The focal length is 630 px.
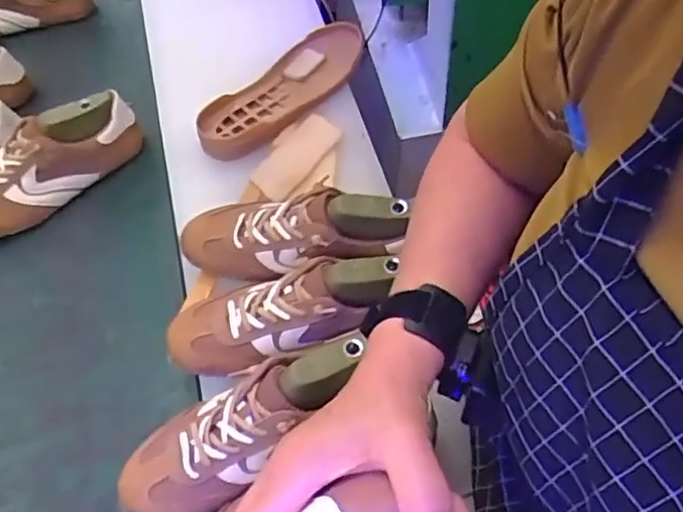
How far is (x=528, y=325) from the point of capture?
0.29 metres

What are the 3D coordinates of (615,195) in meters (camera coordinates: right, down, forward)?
(0.107, -0.024, 0.245)

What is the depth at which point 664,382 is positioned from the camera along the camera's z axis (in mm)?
244

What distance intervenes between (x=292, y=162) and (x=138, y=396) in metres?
0.31

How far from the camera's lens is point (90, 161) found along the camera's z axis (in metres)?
0.80

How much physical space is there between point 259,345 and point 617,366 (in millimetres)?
375

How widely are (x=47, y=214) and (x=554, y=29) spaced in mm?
685

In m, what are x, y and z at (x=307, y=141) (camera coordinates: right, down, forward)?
(-0.041, -0.138, 0.760)

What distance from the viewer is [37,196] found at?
2.575 feet

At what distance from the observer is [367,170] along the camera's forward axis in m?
0.77

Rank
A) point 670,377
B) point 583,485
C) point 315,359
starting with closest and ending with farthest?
point 670,377, point 583,485, point 315,359

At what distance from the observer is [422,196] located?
423mm

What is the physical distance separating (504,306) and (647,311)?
73mm

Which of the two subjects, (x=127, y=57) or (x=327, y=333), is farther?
(x=127, y=57)

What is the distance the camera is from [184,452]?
528 millimetres

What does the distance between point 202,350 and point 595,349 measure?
40.3 cm

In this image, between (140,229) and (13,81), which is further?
(13,81)

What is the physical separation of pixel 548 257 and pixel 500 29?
1.878 feet

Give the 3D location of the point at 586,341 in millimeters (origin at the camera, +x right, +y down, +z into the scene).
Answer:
(103, 36, 265)

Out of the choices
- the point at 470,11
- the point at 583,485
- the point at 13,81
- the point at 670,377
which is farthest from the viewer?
the point at 13,81

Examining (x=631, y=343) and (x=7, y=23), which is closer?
(x=631, y=343)

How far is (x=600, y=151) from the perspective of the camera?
0.982 ft

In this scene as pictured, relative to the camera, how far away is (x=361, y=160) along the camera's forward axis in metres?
0.77
